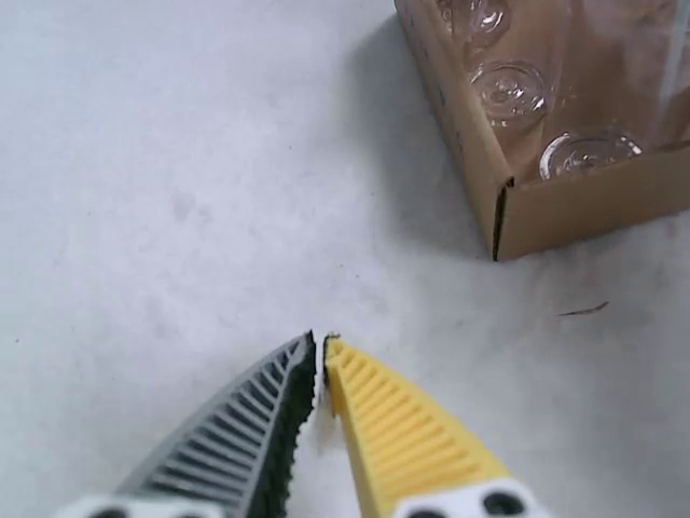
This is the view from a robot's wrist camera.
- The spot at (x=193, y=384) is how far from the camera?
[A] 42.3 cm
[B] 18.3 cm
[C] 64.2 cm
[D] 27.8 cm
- [B] 18.3 cm
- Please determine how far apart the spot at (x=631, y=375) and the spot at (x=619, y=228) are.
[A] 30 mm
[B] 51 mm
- [B] 51 mm
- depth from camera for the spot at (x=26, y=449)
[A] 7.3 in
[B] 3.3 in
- [A] 7.3 in
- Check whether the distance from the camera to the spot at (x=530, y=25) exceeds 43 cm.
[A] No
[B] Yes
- [A] No
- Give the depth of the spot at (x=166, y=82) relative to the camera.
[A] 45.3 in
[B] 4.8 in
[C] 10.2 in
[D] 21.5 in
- [C] 10.2 in
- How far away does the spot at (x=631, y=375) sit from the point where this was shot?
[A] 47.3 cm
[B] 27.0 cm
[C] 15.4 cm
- [C] 15.4 cm
